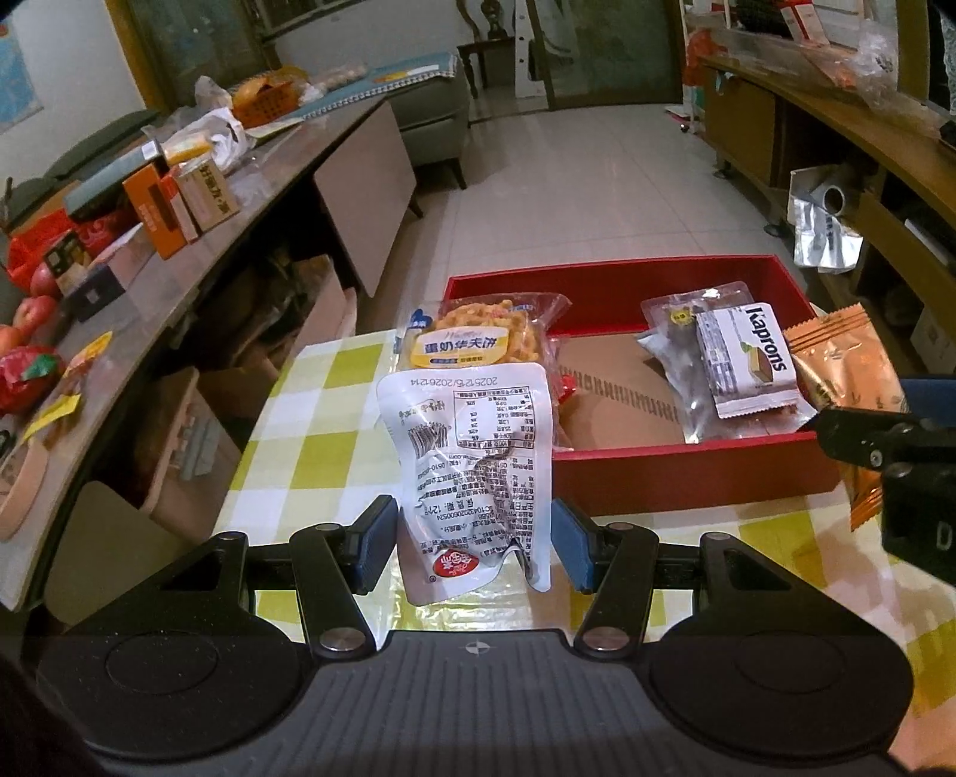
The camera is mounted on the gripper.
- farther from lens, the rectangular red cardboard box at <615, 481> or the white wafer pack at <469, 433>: the rectangular red cardboard box
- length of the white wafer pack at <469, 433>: 80 millimeters
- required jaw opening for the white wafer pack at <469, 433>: 53 millimeters
